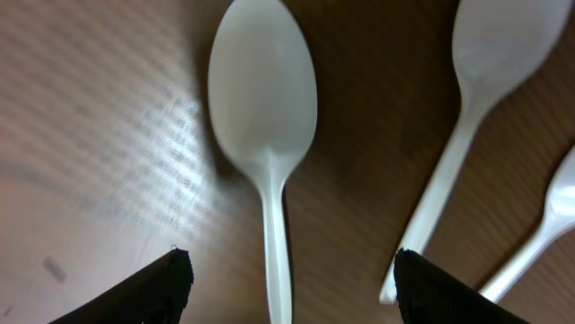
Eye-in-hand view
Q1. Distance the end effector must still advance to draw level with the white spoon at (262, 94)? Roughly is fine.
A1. Still 0.03 meters.

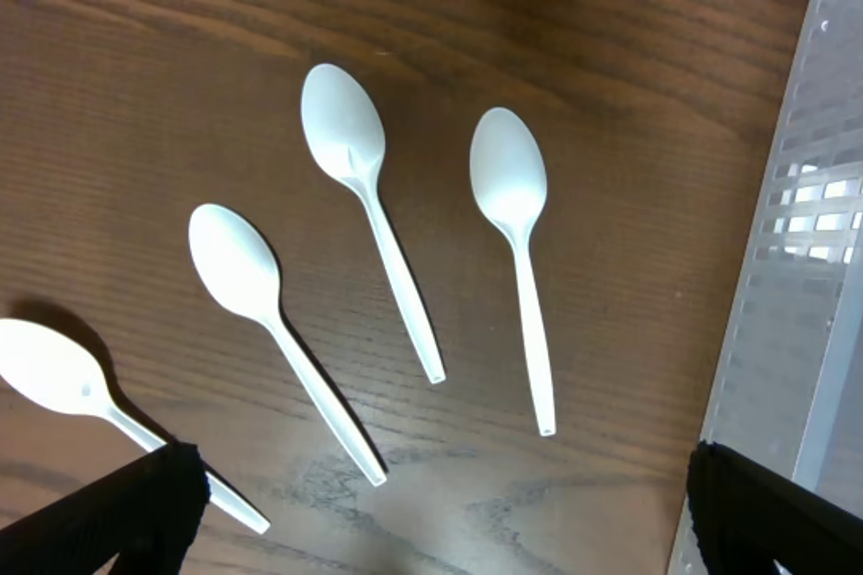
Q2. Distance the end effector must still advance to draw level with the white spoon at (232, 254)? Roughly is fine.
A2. Still 0.17 meters.

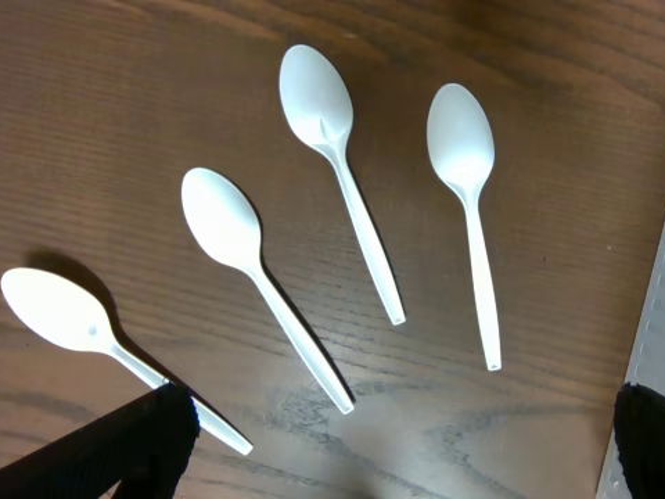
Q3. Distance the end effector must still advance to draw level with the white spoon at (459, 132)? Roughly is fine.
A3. Still 0.19 meters.

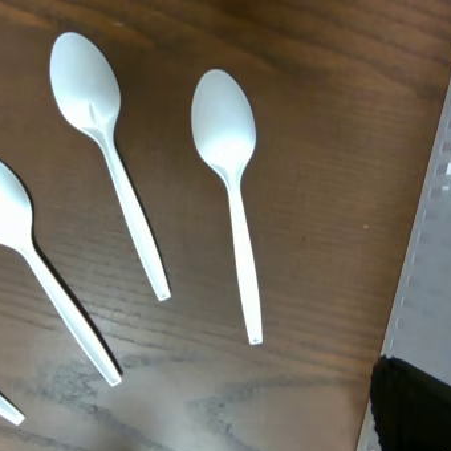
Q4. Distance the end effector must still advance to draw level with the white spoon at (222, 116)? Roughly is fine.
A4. Still 0.19 meters.

